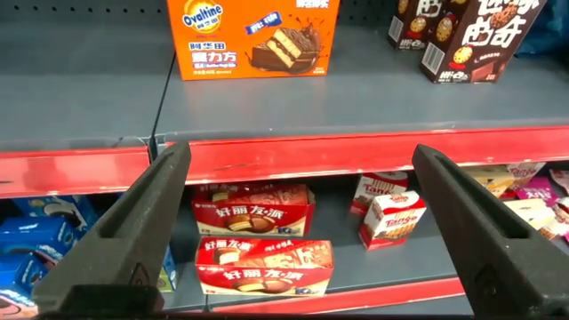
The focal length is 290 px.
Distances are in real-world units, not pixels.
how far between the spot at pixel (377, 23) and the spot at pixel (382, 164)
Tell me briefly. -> Roughly 0.288 m.
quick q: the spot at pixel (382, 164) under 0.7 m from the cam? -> Yes.
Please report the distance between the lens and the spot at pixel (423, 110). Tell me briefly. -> The spot at pixel (423, 110) sits about 0.298 m away.
